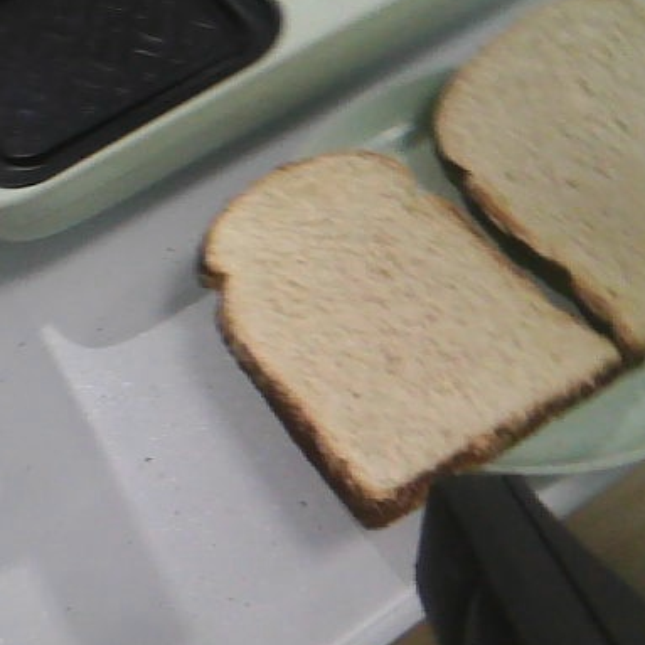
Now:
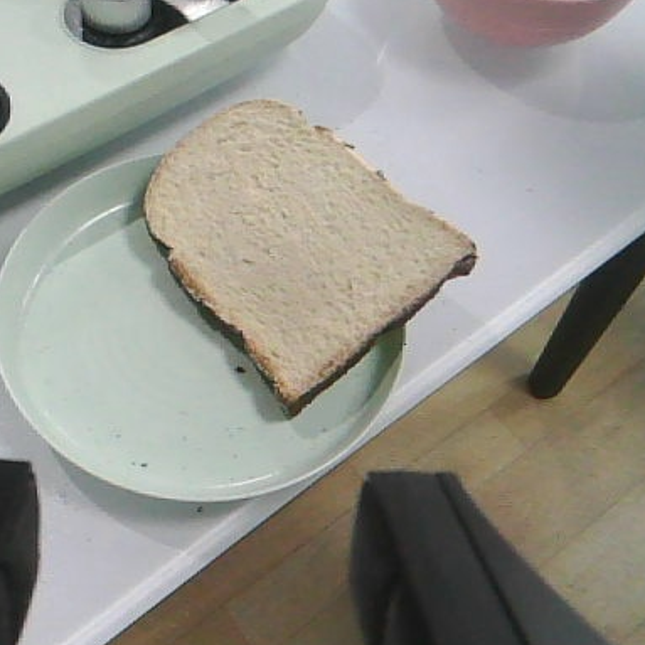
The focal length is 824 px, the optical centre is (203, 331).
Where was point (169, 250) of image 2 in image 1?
[466, 174]
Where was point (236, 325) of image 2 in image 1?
[558, 260]
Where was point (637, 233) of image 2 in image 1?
out of view
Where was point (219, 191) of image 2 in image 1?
[533, 102]
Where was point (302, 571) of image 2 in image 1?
hidden
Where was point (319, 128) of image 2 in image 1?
out of view
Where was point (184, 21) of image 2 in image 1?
out of view
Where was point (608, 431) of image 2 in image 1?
out of view
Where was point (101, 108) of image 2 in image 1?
[386, 10]
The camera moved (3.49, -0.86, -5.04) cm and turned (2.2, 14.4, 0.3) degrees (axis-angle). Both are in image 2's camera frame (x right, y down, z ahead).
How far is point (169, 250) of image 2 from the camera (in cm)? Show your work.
Same point in image 1: (466, 174)
Lens distortion: small
Corrected for the turn = (466, 174) rotated by (-2.2, -14.4, -0.3) degrees = (249, 212)
Shift in x = 249 - 169 = 80 px
Pixels from centre = 249 - 203 = 46 px
Depth = (focal length * move right - pixels from centre * move ahead) / shift = (824 * 3.49 - 46 * (-5.04)) / 80 = (2875.76 - (-231.84)) / 80 = 3107.6 / 80 = 38.8 cm
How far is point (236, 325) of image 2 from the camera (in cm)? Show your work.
Same point in image 1: (558, 260)
Lens distortion: small
Corrected for the turn = (558, 260) rotated by (-2.2, -14.4, -0.3) degrees = (331, 295)
Shift in x = 331 - 236 = 95 px
Pixels from centre = 331 - 203 = 128 px
Depth = (focal length * move right - pixels from centre * move ahead) / shift = (824 * 3.49 - 128 * (-5.04)) / 95 = (2875.76 - (-645.12)) / 95 = 3520.88 / 95 = 37.1 cm
